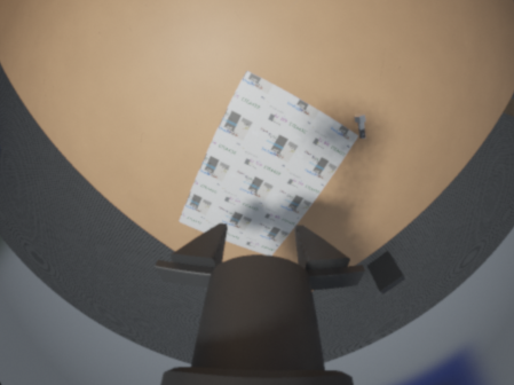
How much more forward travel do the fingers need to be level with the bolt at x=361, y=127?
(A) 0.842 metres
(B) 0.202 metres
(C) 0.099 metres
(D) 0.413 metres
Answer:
C
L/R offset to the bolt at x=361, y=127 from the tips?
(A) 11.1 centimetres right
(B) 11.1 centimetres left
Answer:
A
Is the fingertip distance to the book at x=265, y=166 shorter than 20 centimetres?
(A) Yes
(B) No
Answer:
A
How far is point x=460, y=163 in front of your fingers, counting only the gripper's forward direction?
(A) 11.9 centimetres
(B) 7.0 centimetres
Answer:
A
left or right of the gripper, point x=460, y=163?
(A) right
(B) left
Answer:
A
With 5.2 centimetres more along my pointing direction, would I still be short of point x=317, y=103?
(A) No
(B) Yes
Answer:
B
